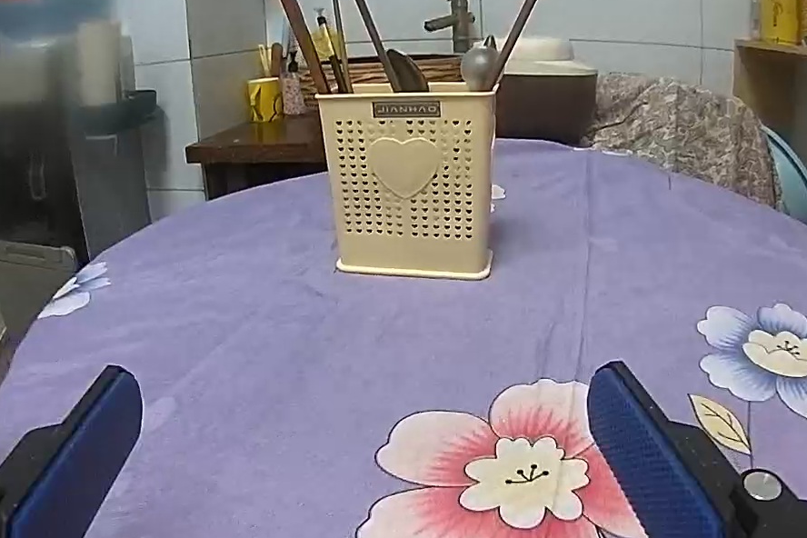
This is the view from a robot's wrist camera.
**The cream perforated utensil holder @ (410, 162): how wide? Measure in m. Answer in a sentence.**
Measured across, the cream perforated utensil holder @ (410, 162) comes to 0.131 meters.

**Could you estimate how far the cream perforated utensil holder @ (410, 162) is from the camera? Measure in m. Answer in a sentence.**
The z-distance from the camera to the cream perforated utensil holder @ (410, 162) is 0.437 meters.

